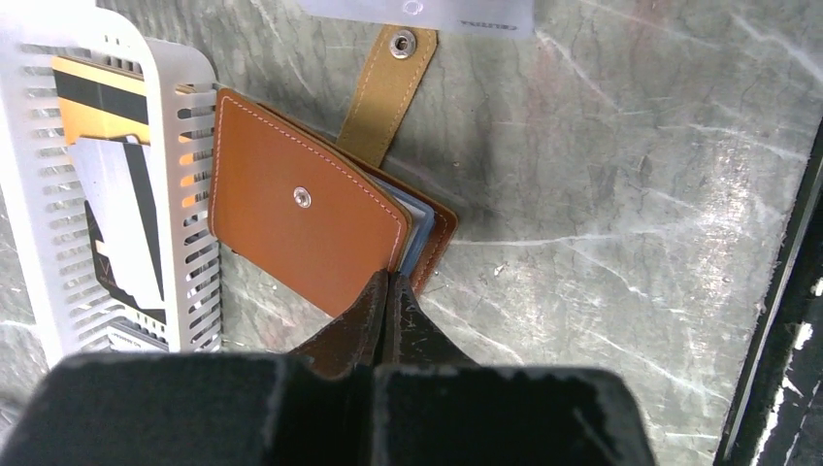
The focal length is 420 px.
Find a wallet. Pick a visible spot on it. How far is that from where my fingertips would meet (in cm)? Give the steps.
Where the fingertips would meet: pixel (393, 285), depth: about 14.9 cm
Wallet: pixel (304, 216), depth: about 16.5 cm
Ahead = object depth - fingertip depth = 16.5 - 14.9 = 1.6 cm
Right of the fingertips: about -3.6 cm
Down from the fingertips: about -2.5 cm
Straight-line distance = sqrt(ahead^2 + right^2 + down^2) = sqrt(1.6^2 + (-3.6)^2 + (-2.5)^2) = 4.7 cm
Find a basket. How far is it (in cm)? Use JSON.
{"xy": [38, 228], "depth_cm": 21.3}
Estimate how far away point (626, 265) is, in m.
0.15
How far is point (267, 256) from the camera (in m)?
0.19
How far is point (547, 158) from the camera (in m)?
0.15
